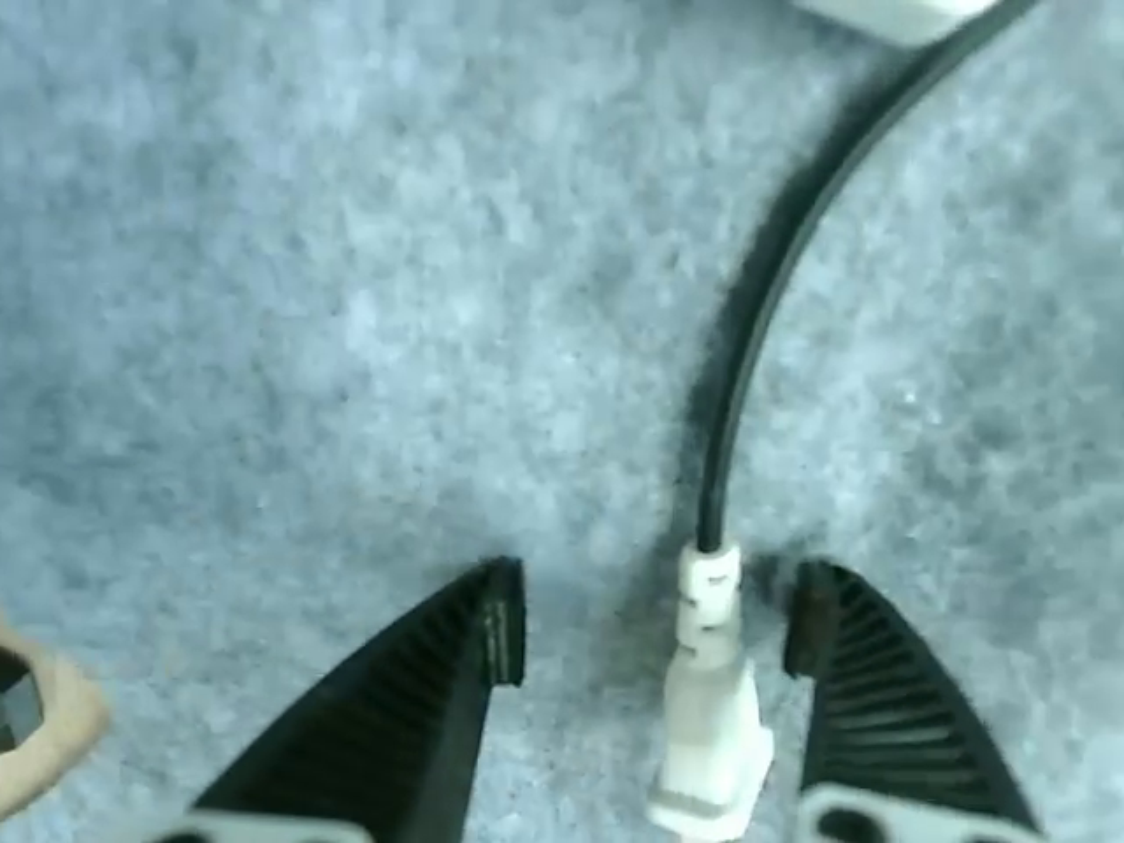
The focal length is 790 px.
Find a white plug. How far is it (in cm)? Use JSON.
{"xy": [712, 747], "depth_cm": 11.8}
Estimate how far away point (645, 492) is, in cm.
11.3
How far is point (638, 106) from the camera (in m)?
0.092
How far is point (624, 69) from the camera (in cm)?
9.0
